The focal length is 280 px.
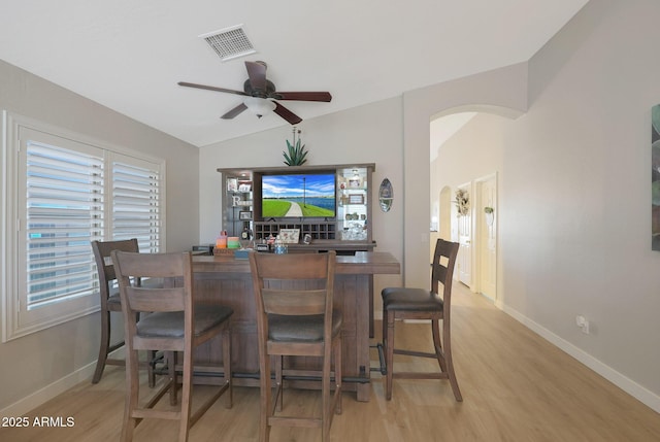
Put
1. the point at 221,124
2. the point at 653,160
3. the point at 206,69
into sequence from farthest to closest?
the point at 221,124 → the point at 206,69 → the point at 653,160

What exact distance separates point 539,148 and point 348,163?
2345mm

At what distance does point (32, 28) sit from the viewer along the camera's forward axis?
1766 millimetres

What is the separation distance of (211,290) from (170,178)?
225cm

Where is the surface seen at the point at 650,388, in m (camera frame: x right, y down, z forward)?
(2.29, 1.20, 2.04)

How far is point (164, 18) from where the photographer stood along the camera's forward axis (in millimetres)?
1918

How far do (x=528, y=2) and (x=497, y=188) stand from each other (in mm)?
2481

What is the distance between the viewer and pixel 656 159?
1986mm

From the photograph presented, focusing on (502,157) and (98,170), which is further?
(502,157)

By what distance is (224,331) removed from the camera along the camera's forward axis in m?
1.93

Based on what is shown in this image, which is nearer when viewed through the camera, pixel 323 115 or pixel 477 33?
pixel 477 33

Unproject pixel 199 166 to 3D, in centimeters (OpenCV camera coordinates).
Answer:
(-201, -84, 439)

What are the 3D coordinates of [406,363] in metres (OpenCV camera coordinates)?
(0.71, 1.32, 2.63)

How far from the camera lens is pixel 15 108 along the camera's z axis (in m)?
2.00

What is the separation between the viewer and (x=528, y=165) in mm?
3572

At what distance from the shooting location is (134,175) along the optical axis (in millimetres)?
3064

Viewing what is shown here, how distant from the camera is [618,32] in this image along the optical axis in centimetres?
231

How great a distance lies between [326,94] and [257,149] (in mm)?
2048

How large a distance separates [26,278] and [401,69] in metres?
3.92

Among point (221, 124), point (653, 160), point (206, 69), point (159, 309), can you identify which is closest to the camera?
point (159, 309)

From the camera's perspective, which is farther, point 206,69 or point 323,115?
point 323,115

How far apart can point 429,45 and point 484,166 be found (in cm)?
263

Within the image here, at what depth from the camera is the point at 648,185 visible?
207 centimetres
